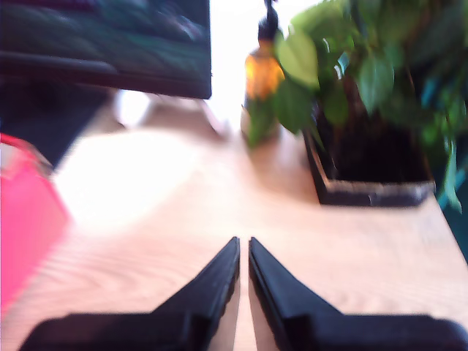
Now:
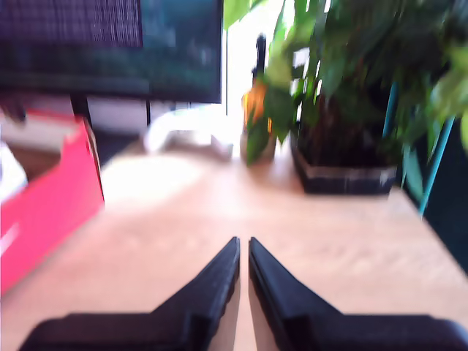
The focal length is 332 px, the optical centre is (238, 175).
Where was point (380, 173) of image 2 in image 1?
[415, 190]
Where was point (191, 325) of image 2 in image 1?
on the gripper
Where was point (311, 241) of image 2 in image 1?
[325, 284]
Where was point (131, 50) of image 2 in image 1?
[86, 17]
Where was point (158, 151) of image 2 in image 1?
[137, 124]
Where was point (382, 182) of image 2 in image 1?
[416, 198]
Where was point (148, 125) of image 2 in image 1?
hidden
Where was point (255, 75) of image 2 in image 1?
[262, 38]
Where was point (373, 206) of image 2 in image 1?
[398, 223]
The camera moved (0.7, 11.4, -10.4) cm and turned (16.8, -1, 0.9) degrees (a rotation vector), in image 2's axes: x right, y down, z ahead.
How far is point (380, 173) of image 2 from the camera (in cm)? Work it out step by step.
Match in image 1: (415, 190)
Lens distortion: small
With the camera's turn undone = (415, 190) rotated by (-16.8, 1, -0.9) degrees = (434, 289)
Disparity in y = 289 - 173 = 116 px
Pixels from centre = 289 - 175 = 114 px
Depth = (focal length * move down - pixels from centre * move ahead) / disparity = (332 * 11.4 - 114 * (-10.4)) / 116 = (3784.8 - (-1185.6)) / 116 = 4970.4 / 116 = 42.8 cm
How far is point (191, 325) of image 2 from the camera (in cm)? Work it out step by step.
Match in image 1: it moves with the camera, so can't triangulate
Estimated depth ≈ 5.7 cm
